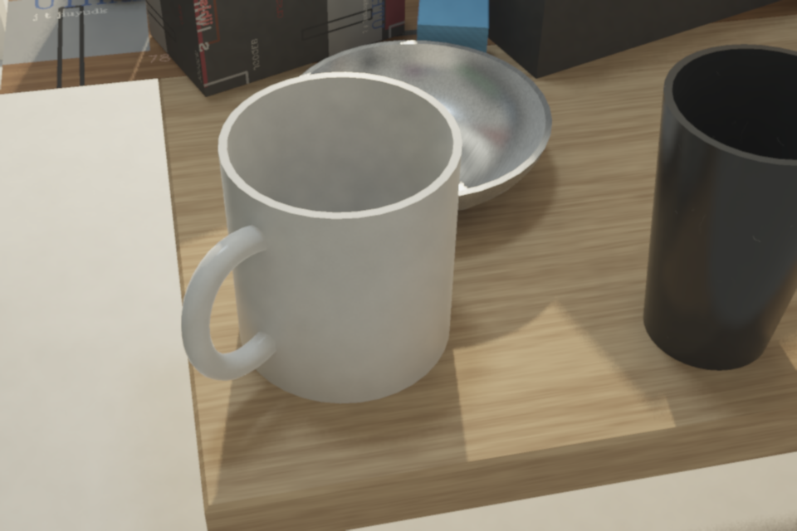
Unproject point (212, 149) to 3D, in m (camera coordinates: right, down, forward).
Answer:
(-0.092, -0.057, 0.552)

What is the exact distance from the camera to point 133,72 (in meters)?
0.601

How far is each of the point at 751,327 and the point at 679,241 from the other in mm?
49

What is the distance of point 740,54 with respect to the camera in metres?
0.419

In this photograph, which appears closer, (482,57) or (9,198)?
(482,57)

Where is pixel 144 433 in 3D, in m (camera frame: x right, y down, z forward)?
(-0.272, 0.180, 1.201)

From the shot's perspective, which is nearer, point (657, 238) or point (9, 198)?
point (657, 238)

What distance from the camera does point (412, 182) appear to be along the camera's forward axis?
45.5cm

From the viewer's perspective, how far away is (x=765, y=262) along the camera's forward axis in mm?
402

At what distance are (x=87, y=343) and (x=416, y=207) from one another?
0.993 metres

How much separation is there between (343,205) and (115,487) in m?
0.767

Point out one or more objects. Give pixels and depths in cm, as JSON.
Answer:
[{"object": "cup", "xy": [724, 206], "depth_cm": 38.7}]

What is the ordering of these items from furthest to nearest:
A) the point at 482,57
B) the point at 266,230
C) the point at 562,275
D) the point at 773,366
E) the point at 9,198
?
the point at 9,198
the point at 482,57
the point at 562,275
the point at 773,366
the point at 266,230

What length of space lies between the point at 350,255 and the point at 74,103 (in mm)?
1365

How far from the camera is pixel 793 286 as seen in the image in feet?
1.385

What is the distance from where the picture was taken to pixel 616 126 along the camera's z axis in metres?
0.572

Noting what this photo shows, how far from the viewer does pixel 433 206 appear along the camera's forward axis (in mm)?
387

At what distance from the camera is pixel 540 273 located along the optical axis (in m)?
0.491
